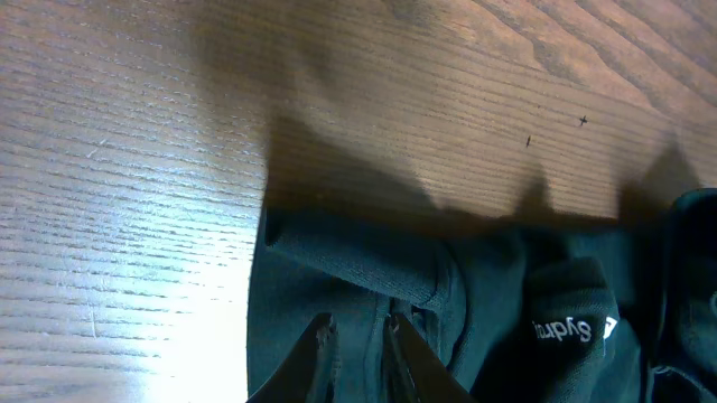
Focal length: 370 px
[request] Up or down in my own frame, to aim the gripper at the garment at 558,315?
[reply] down
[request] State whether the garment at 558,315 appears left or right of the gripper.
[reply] right
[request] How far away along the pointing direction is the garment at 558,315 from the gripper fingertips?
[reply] 0.062 metres
